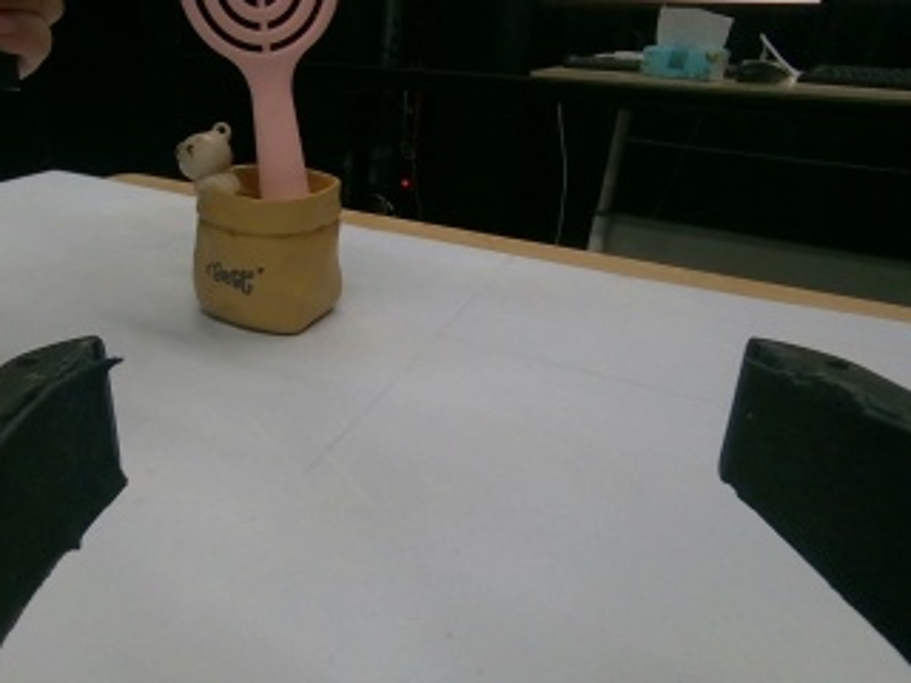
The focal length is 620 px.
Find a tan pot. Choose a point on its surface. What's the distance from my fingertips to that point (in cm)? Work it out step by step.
Where the fingertips would meet: at (415, 377), depth: about 11.2 cm
Tan pot: at (263, 266), depth: about 31.9 cm
Forward = object depth - fingertip depth = 31.9 - 11.2 = 20.7 cm
Right of the fingertips: about -6.2 cm
Down from the fingertips: about -4.5 cm
Total distance = sqrt(forward^2 + right^2 + down^2) = sqrt(20.7^2 + (-6.2)^2 + (-4.5)^2) = 22.1 cm
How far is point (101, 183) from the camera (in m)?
0.621
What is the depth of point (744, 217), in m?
1.498
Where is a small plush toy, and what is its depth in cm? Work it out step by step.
Location: (200, 152)
Edge pixels: (202, 134), (210, 188)
Span in pixels = sqrt((210 - 202)^2 + (188 - 134)^2) = 55 px
Real span: about 2.7 cm
Distance from the camera = focal length * real span / span in pixels = 620 * 2.7 / 55 = 30.4 cm
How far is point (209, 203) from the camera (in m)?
0.319
